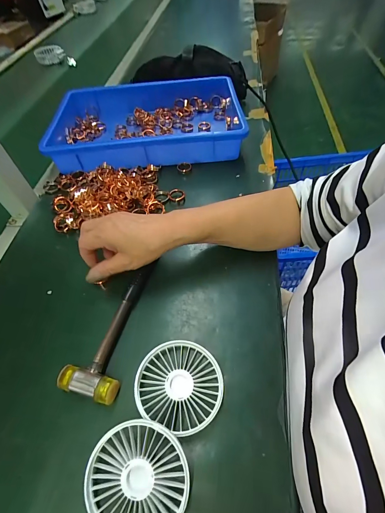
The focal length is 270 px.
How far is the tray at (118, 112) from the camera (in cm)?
55.2
